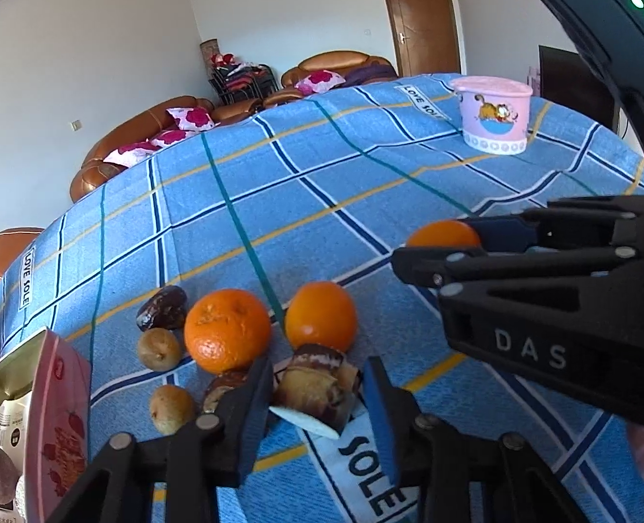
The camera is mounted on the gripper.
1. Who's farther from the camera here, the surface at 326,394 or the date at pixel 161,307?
The date at pixel 161,307 is farther.
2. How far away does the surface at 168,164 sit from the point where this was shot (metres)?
The depth is 0.326 metres.
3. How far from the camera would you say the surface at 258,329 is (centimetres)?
Somewhere near 13.9 centimetres.
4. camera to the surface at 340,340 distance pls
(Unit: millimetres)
Roughly 133 millimetres from the viewpoint.
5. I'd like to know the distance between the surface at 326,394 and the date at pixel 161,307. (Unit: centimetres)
Somewhere around 12.1 centimetres.
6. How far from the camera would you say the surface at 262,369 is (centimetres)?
Close to 10.4 centimetres.
